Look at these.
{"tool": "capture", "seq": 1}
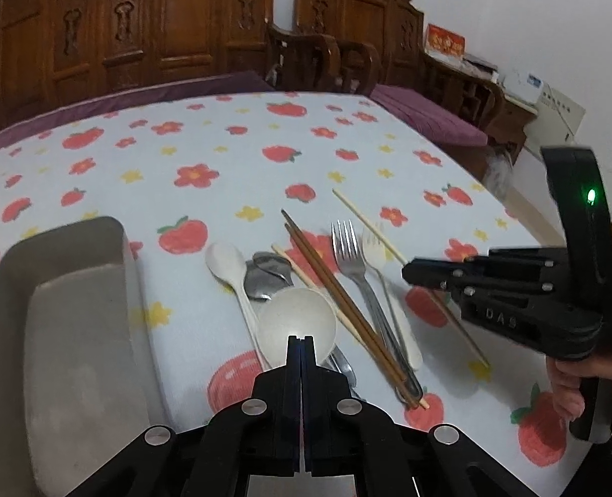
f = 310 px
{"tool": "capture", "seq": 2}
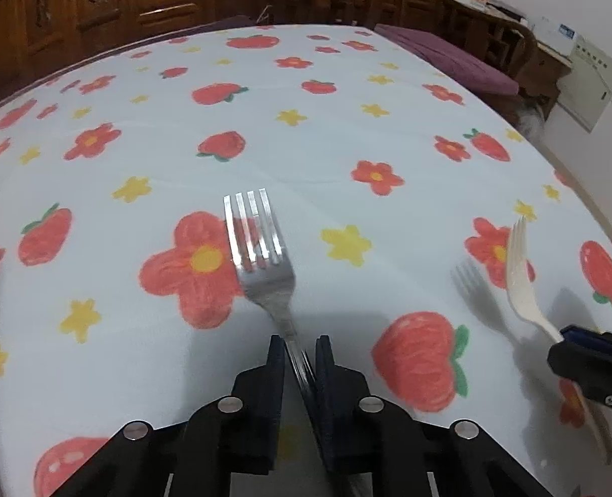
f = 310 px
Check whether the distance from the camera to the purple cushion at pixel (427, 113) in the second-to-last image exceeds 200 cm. no
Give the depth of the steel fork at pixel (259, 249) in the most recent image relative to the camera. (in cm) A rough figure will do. 16
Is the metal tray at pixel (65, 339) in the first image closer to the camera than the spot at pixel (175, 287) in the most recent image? no
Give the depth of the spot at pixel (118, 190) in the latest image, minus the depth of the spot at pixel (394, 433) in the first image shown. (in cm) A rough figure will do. 11
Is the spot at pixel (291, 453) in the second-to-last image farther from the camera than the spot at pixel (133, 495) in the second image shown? yes
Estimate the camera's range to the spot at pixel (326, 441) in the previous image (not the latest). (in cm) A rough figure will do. 7
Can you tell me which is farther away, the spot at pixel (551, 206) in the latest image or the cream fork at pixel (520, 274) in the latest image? spot at pixel (551, 206) in the latest image
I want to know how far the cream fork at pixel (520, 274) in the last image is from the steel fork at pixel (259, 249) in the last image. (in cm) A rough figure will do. 13
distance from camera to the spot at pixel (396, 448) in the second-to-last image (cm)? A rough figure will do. 6
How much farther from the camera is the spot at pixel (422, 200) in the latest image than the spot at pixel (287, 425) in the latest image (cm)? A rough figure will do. 9
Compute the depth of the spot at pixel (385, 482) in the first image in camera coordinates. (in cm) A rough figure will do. 5
